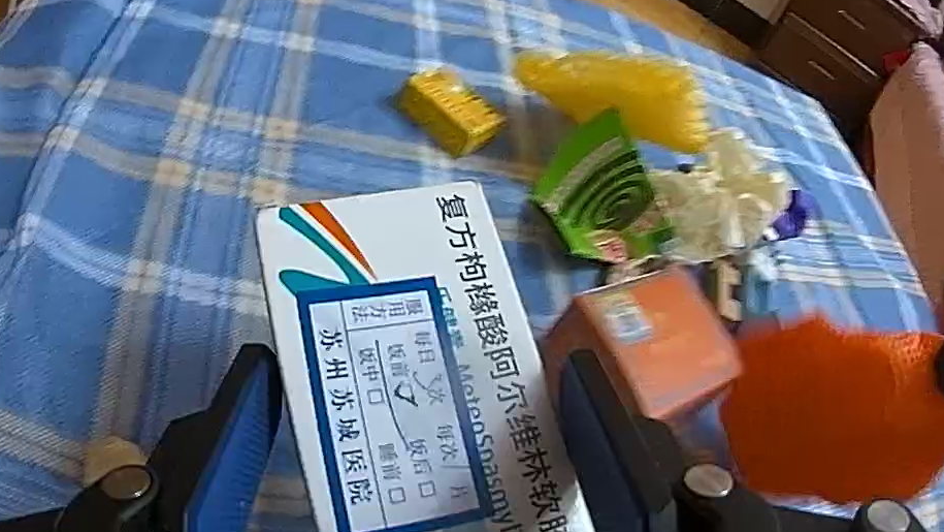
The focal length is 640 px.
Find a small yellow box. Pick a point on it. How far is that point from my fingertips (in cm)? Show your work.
Where the fingertips would meet: pixel (425, 362), depth: about 13.1 cm
Small yellow box: pixel (436, 98), depth: about 27.8 cm
Ahead = object depth - fingertip depth = 27.8 - 13.1 = 14.7 cm
Right of the fingertips: about 0.5 cm
Down from the fingertips: about -7.8 cm
Distance = sqrt(ahead^2 + right^2 + down^2) = sqrt(14.7^2 + 0.5^2 + (-7.8)^2) = 16.6 cm
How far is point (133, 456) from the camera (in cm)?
14.7
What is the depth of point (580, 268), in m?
0.255
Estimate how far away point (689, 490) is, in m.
0.075
